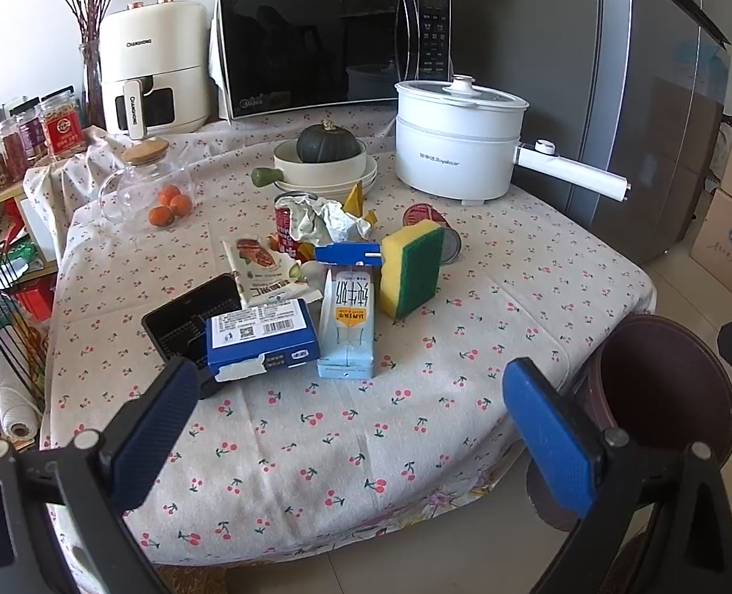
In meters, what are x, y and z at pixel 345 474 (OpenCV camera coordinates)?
(-0.015, 0.140, 0.259)

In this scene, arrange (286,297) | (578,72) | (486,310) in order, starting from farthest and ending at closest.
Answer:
(578,72) → (486,310) → (286,297)

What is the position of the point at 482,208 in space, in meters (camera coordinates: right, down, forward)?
(0.194, -0.144, 0.567)

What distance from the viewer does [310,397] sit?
1.004 ft

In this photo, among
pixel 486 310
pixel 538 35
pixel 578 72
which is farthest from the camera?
pixel 538 35

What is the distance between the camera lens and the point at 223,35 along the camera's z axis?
1.462 ft

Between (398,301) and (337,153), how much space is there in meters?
0.290

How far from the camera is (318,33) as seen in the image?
19.96 inches

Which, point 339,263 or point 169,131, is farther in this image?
point 169,131

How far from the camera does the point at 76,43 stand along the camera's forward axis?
1.616 feet

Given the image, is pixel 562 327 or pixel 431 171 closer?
pixel 562 327

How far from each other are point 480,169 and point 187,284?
0.455m

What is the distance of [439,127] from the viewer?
1.618 ft

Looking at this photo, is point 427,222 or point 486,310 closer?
point 427,222

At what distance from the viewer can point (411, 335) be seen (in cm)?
35.4

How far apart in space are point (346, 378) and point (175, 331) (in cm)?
18.3

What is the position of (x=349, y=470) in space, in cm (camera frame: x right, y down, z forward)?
(-1.1, 13.6, 26.1)

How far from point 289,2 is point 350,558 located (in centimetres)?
88.7

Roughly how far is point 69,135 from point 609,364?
3.573 ft

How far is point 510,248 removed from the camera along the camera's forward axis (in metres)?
0.473

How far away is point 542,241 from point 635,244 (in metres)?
0.531

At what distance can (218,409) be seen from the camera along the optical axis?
0.289m

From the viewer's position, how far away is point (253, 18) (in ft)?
1.462
